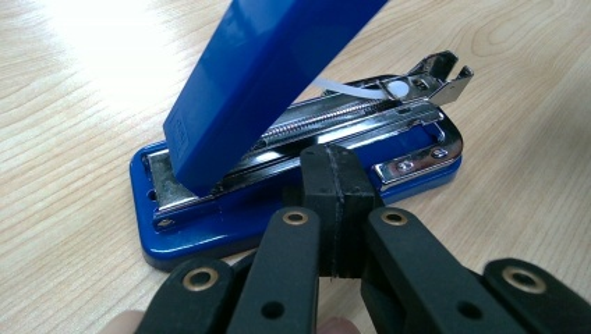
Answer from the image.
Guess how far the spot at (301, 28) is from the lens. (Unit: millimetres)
61 millimetres
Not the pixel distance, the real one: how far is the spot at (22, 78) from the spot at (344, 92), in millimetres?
155 millimetres
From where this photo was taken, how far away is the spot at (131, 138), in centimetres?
13.2 centimetres
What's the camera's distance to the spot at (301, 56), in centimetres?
6.7 centimetres
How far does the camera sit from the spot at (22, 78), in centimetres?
14.6 centimetres
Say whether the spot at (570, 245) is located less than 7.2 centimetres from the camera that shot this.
No
